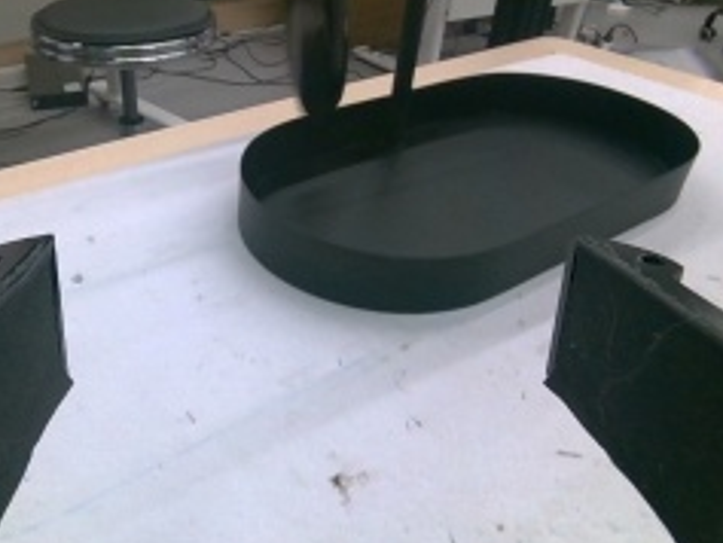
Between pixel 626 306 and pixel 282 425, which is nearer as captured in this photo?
pixel 626 306

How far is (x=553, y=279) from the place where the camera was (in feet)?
1.101

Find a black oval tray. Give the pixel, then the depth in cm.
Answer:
[474, 269], 29.7 cm

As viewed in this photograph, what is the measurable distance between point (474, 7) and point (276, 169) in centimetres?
217.0

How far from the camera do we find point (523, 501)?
22.7 cm

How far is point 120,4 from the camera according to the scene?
1.113 metres

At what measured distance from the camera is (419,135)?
1.505 ft

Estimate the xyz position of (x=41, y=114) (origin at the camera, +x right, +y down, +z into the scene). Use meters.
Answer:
(-0.981, -0.485, 1.899)

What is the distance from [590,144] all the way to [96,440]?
38.2 cm

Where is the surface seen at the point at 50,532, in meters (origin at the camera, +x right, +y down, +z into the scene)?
(-0.094, 0.080, 0.189)

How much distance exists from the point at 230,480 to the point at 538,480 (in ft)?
0.339

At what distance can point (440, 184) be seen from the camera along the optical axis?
15.96 inches

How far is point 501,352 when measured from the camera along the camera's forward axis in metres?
0.286

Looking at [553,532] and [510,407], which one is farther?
[510,407]

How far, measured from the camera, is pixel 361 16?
8.868ft

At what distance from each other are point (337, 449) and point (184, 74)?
2279mm

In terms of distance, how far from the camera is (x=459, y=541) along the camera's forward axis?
0.690ft

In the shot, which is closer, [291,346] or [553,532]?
[553,532]
